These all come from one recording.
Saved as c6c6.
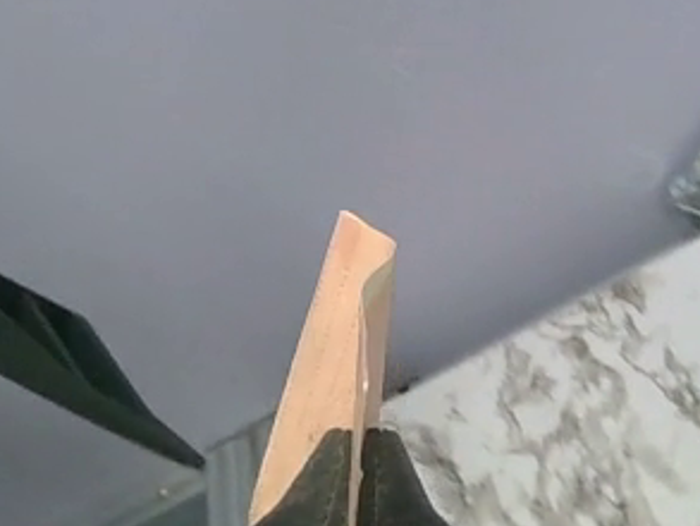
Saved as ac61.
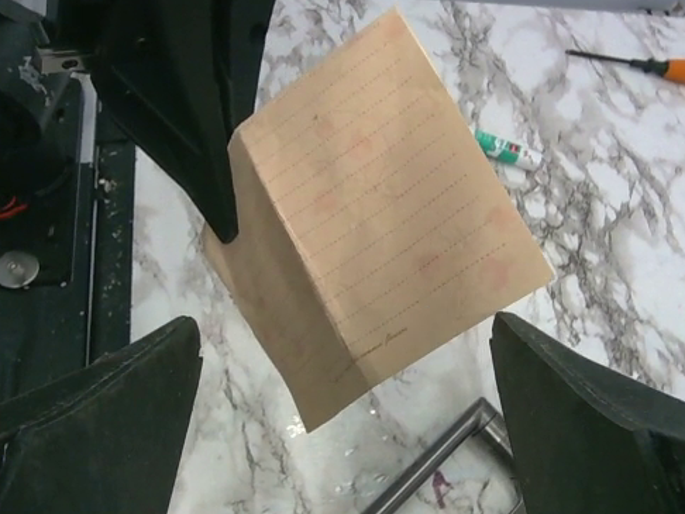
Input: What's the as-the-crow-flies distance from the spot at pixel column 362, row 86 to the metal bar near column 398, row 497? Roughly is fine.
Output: around 28 cm
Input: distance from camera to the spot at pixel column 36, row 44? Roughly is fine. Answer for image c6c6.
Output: around 57 cm
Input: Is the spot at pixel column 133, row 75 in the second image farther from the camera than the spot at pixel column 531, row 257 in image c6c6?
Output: nope
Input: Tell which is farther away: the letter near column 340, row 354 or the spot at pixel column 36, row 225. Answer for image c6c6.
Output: the spot at pixel column 36, row 225
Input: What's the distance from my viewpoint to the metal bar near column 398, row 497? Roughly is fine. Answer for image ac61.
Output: around 36 cm
